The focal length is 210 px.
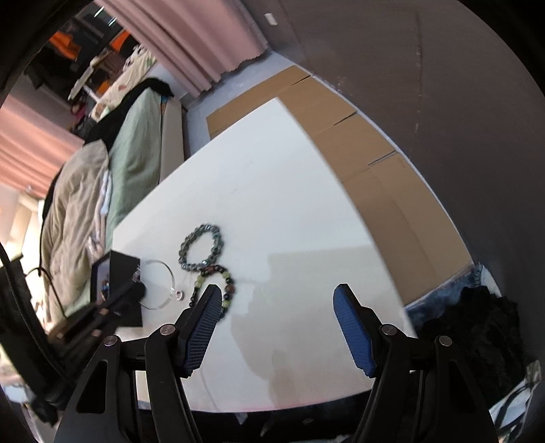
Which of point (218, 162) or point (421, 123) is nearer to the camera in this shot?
point (218, 162)

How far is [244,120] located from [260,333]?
11.29 inches

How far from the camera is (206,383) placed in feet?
0.610

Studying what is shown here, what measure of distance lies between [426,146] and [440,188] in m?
0.135

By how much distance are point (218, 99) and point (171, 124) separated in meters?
0.463

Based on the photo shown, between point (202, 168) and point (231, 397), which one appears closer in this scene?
point (231, 397)

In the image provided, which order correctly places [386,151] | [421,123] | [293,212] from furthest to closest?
1. [386,151]
2. [421,123]
3. [293,212]

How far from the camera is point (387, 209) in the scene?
58.4 cm

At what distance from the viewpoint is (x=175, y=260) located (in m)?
0.261

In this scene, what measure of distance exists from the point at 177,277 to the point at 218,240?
83 millimetres

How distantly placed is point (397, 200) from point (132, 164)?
88.3 centimetres

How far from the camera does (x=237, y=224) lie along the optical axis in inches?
9.08

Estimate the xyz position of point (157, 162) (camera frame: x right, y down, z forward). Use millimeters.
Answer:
(-470, -289, 711)

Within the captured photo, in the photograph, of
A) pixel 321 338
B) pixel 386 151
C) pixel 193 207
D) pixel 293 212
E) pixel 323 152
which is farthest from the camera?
pixel 323 152

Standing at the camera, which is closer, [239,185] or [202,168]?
[239,185]

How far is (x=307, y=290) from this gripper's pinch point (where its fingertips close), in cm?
5.4

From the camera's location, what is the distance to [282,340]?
170 mm

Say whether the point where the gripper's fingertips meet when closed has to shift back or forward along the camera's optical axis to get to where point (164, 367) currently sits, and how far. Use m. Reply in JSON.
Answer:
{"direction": "back", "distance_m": 0.077}

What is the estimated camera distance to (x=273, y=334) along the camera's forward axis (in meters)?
0.176

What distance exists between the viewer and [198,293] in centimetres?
22.7

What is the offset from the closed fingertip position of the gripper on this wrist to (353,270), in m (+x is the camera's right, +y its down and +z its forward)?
(0.063, -0.007, 0.033)

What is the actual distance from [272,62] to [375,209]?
4.383ft

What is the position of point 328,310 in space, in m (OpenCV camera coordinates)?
(0.044, 0.062, 0.161)

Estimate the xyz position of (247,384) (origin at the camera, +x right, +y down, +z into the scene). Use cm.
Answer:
(-2.8, 14.8, 16.8)

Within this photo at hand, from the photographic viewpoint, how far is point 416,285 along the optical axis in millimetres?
487

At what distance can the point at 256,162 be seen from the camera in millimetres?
246

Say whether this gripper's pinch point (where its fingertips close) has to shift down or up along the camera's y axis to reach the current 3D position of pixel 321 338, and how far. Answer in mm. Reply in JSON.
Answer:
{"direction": "down", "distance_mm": 50}
